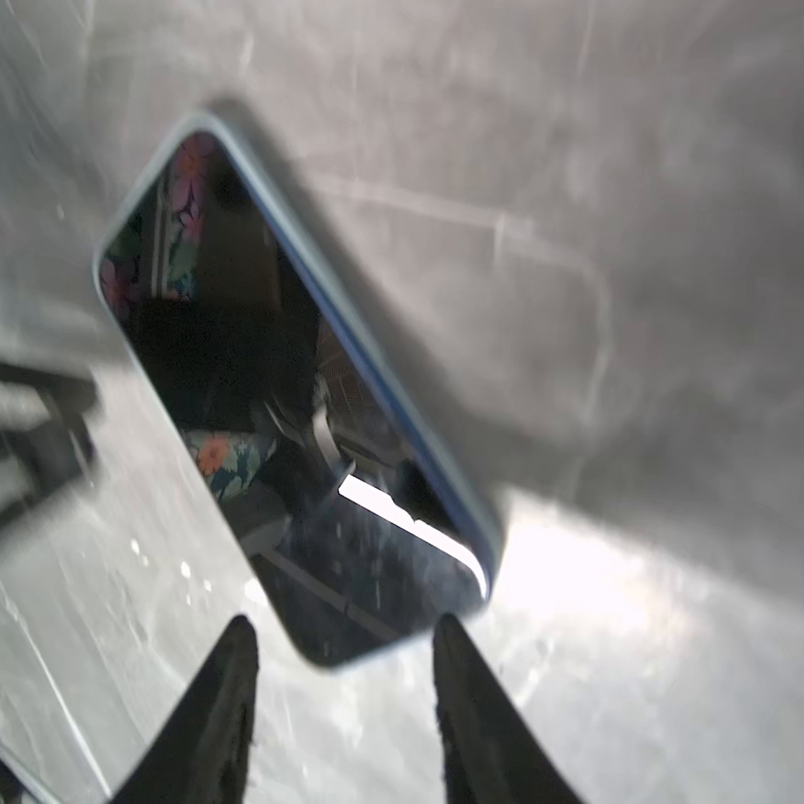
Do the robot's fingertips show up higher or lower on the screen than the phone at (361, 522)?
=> Lower.
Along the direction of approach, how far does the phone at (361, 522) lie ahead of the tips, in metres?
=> 0.045 m.
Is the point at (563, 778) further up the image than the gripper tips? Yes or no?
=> No.
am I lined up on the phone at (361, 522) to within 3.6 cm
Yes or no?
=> Yes
